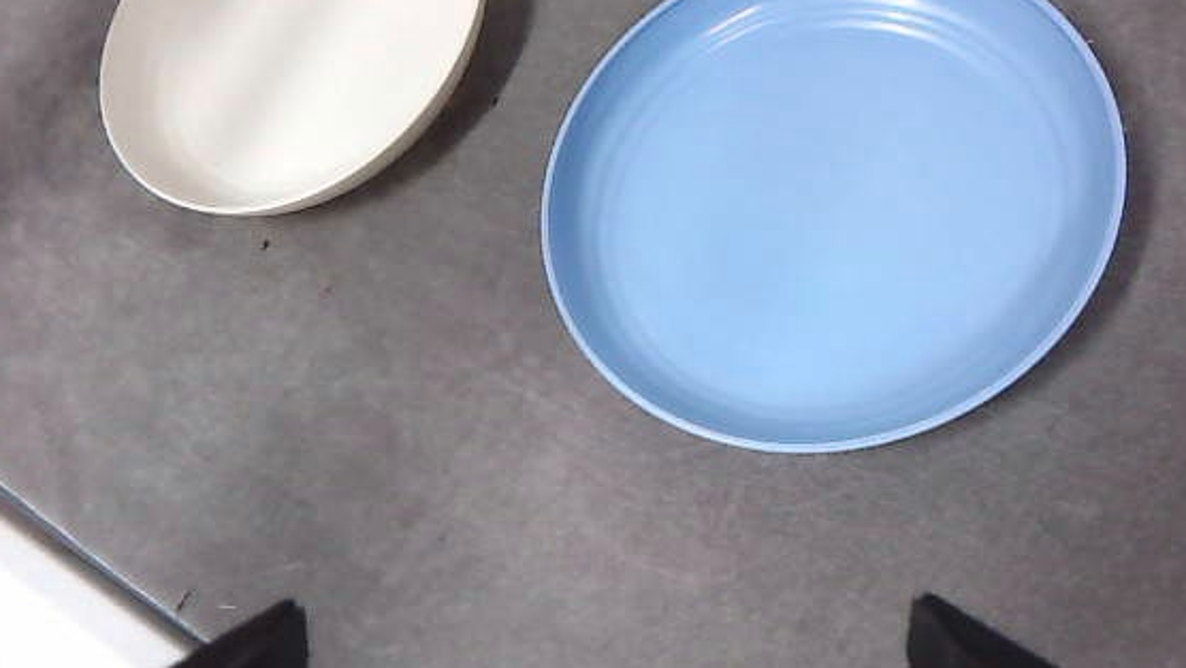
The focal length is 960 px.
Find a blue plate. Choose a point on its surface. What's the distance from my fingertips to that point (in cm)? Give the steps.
Where the fingertips would meet: at (615, 629), depth ≈ 12.3 cm
Blue plate: at (837, 188), depth ≈ 35.7 cm
Forward = object depth − fingertip depth = 35.7 − 12.3 = 23.4 cm
Right of the fingertips ≈ 8.4 cm
Down from the fingertips ≈ -10.7 cm
Total distance = √(forward² + right² + down²) = √(23.4² + 8.4² + (-10.7)²) = 27.1 cm
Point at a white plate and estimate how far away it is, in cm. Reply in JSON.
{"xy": [295, 39], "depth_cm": 45.7}
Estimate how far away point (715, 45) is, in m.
0.385
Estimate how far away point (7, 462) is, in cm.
43.8
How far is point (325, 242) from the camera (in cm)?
42.5
